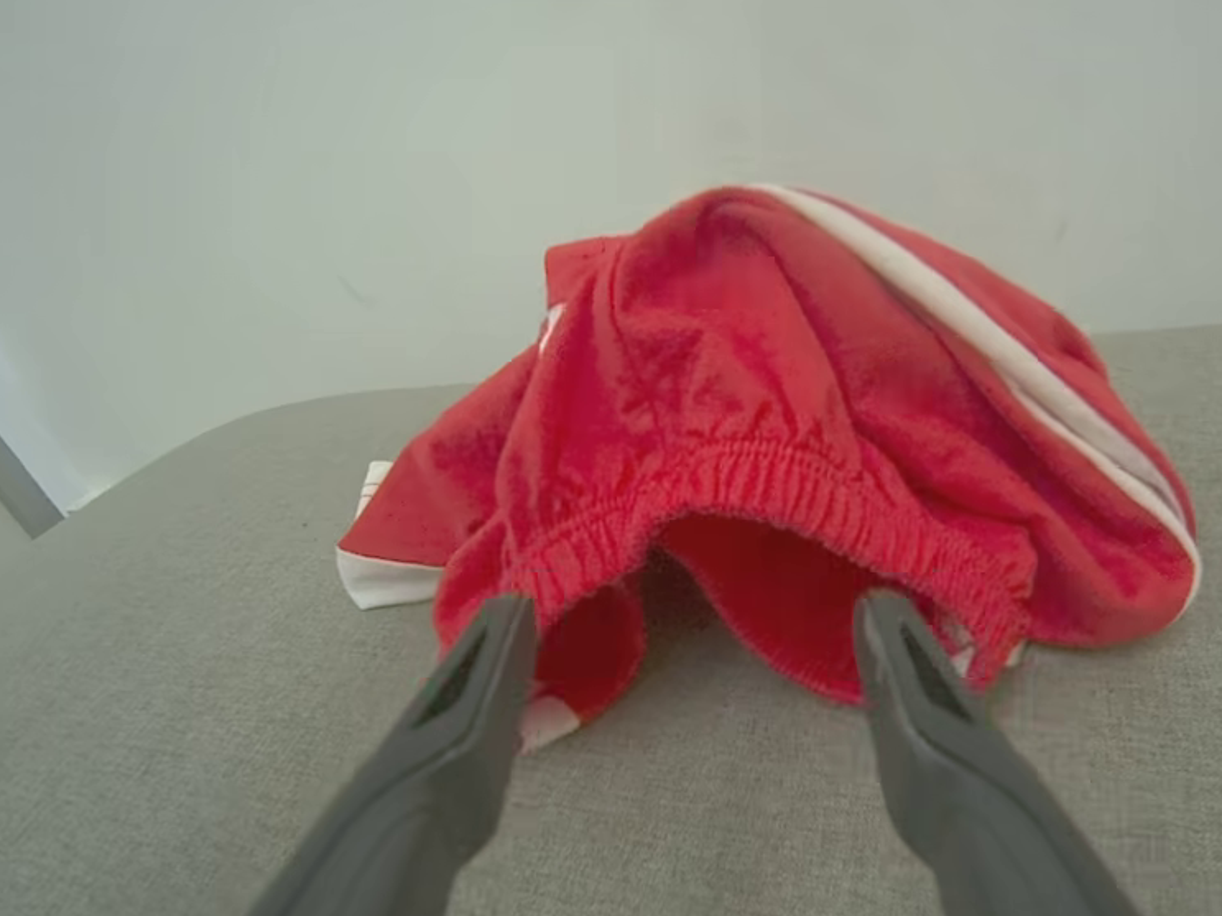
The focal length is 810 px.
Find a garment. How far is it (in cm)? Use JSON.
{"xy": [798, 411], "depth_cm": 15.6}
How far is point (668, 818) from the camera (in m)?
0.184
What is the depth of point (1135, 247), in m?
0.459
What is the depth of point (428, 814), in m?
0.073
